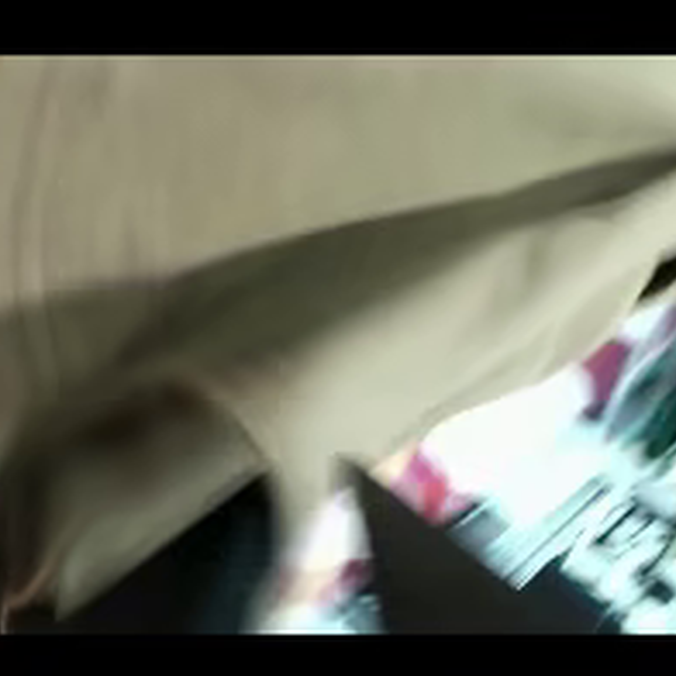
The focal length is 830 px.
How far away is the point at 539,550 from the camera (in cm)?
80.4

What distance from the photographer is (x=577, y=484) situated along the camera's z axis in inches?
32.14

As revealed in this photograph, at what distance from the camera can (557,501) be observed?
792 mm

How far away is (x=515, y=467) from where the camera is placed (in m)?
0.657

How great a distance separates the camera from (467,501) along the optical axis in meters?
0.622

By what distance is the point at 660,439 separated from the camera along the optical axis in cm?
92.8

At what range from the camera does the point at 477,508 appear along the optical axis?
2.108 ft

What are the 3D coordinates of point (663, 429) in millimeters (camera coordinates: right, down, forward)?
(358, 101, 921)

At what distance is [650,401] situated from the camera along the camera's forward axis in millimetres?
868

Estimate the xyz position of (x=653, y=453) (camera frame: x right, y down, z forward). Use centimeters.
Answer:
(35.3, 13.0, 93.8)

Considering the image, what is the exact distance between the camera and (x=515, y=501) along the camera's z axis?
70.4 cm

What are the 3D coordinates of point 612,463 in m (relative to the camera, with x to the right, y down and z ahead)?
(0.288, 0.133, 0.880)
